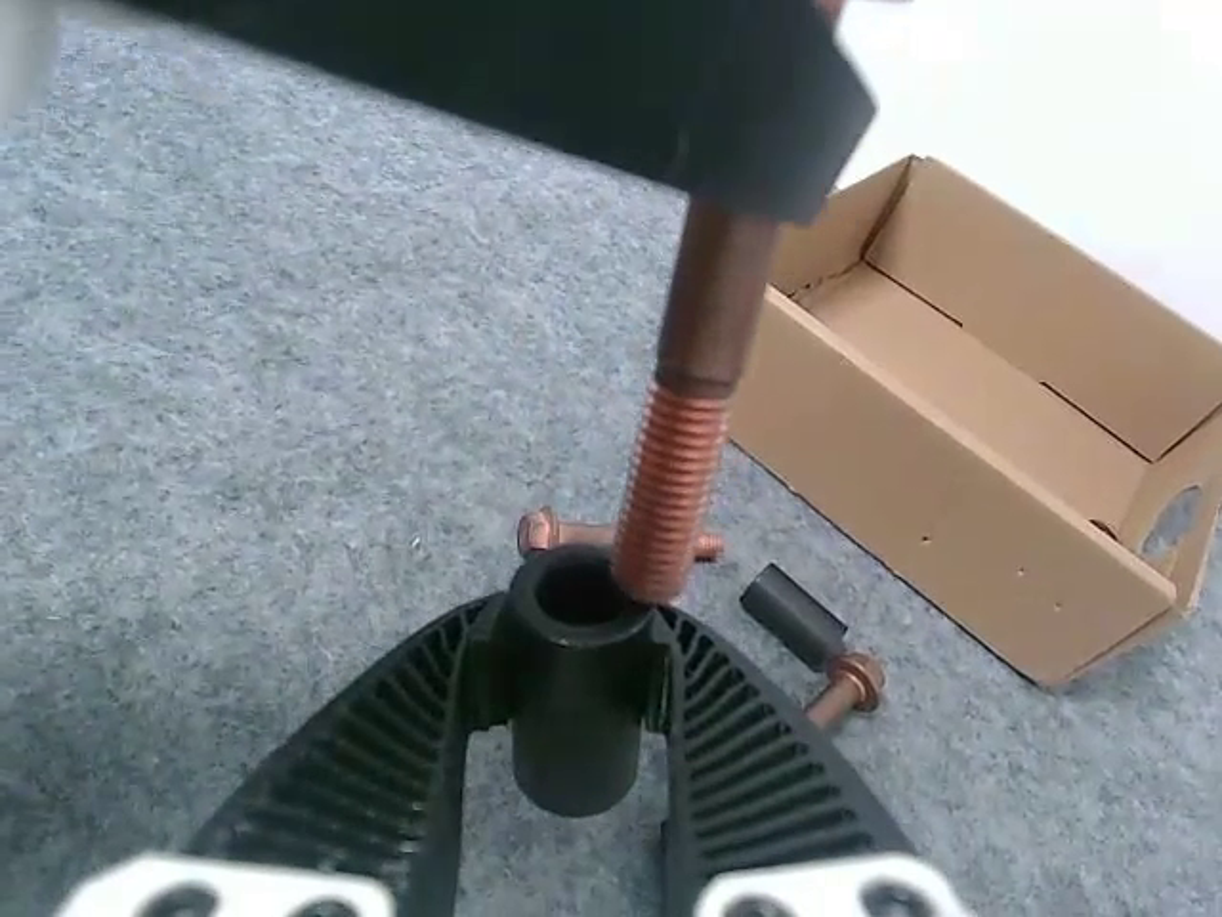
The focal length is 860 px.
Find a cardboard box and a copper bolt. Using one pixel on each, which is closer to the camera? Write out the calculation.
Cardboard box: pixel (995, 411), depth: about 42.0 cm
Copper bolt: pixel (854, 673), depth: about 28.0 cm
Comparison: 28.0 < 42.0
Answer: copper bolt
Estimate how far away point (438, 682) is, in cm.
10.7
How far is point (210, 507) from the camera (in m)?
0.269
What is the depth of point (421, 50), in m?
0.052
